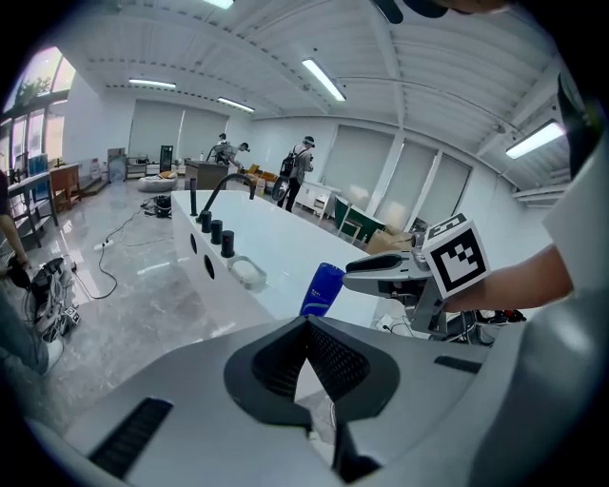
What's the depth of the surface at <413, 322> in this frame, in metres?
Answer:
0.165 m.
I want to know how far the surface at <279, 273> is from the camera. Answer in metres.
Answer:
1.198 m.
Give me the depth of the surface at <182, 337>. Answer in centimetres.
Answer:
61.2 cm.
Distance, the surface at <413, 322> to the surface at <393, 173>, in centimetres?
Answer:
384.0 cm.
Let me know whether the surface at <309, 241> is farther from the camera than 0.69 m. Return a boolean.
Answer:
True
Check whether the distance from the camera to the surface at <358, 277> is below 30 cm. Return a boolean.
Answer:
True
